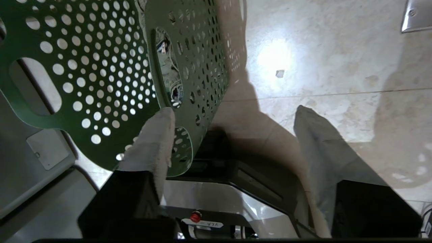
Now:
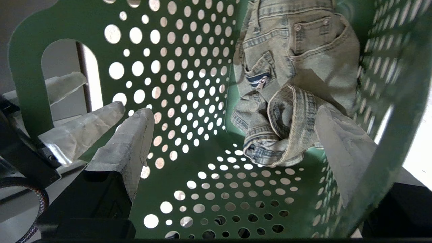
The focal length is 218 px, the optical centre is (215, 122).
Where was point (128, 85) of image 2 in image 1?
[70, 76]
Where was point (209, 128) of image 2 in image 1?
[147, 94]
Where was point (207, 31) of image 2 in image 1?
[114, 25]
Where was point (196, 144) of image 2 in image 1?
[140, 107]
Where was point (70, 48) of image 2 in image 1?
[18, 74]
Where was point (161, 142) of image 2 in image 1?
[111, 110]
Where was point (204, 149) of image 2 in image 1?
[147, 109]
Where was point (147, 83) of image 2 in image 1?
[83, 72]
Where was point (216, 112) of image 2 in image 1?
[148, 81]
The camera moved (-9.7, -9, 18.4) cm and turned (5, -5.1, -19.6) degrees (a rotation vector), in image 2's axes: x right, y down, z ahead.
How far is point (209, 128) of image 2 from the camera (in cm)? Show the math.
Match in image 1: (147, 94)
Lens distortion: small
Corrected for the turn = (147, 94) rotated by (-5, 5.1, 19.6) degrees = (178, 96)
Parallax in y = 96 - 128 = -32 px
Pixels from centre = 96 - 122 = -26 px
Depth = (focal length * move down - pixels from centre * move ahead) / parallax = (218 * (-9) - (-26) * 18.4) / (-32) = (-1962 - (-478.4)) / (-32) = -1483.6 / (-32) = 46.4 cm
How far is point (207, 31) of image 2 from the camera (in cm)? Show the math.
Match in image 1: (114, 25)
Lens distortion: small
Corrected for the turn = (114, 25) rotated by (-5, 5.1, 19.6) degrees = (172, 26)
Parallax in x = 172 - 207 = -35 px
Pixels from centre = 172 - 215 = -43 px
Depth = (focal length * move right - pixels from centre * move ahead) / parallax = (218 * (-9.7) - (-43) * 18.4) / (-35) = (-2114.6 - (-791.2)) / (-35) = -1323.4 / (-35) = 37.8 cm
